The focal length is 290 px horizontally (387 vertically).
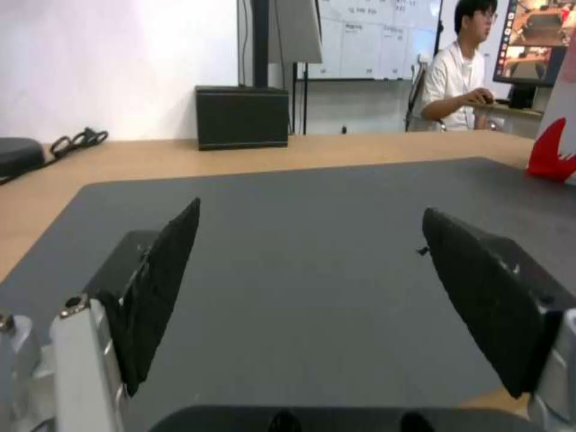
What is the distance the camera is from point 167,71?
2.173ft

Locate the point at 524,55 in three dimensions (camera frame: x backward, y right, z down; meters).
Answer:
(-1.381, 1.135, -0.582)

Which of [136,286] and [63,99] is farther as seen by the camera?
[63,99]

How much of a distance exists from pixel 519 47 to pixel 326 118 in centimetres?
191.7

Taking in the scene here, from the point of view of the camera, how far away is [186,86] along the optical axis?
2.239 ft

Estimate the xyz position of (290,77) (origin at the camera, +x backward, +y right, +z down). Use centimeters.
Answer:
(-277.1, 3.3, -100.3)

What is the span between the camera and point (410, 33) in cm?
310.1

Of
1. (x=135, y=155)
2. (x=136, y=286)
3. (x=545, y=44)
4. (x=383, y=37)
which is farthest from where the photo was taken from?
(x=383, y=37)

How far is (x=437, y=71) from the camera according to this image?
205.6 cm

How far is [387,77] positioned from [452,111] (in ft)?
4.458

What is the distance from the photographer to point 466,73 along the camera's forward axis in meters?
2.081

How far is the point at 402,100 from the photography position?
11.137 feet

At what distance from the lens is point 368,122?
3.336 metres

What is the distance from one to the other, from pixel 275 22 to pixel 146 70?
129.5 centimetres

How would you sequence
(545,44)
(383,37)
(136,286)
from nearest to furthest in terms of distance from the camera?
1. (136,286)
2. (545,44)
3. (383,37)

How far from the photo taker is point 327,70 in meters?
2.829

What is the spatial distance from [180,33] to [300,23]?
1.193 metres

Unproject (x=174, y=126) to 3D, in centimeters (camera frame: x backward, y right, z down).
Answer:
(-69.7, -26.6, -16.5)

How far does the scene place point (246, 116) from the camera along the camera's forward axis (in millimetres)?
614

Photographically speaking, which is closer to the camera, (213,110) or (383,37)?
(213,110)

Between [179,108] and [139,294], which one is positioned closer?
[139,294]

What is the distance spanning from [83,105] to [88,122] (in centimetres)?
2.7

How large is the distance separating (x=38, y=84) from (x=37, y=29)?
7.9 centimetres
